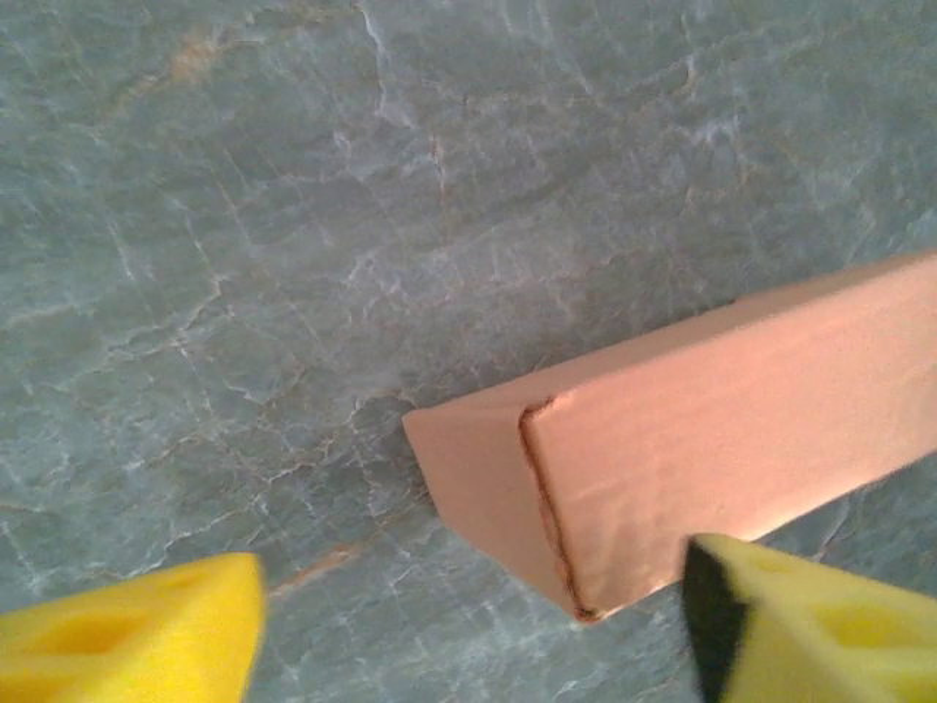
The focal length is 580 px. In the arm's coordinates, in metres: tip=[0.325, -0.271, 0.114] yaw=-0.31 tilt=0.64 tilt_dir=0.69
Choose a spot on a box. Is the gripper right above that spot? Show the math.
Box: pixel (740, 416)
Where the gripper would land: (356, 480)
Error right in the image ≈ 0.058 m
Error up in the image ≈ 0.023 m
Image right, in the arm's axes = (cos(yaw), sin(yaw)) = (cos(-0.31), sin(-0.31)) = (0.952, -0.305)
Image up, in the arm's axes = (-sin(yaw), cos(yaw)) = (0.305, 0.952)
Move = error right * image right + error up * image up = 0.058 * (0.952, -0.305) + 0.023 * (0.305, 0.952) = (0.062, 0.004) m
Goal = tip + move = (0.325, -0.271) + (0.062, 0.004) = (0.387, -0.267) m
Length of the move = sqrt(0.062^2 + 0.004^2) = 0.062 m
Lined up (within 0.02 m)? 0.062 >= 0.02, so no
